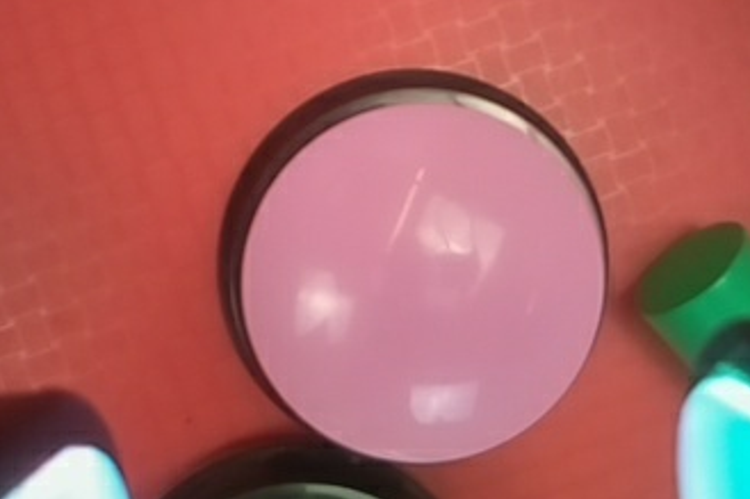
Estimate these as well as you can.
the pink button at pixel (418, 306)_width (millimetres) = 70
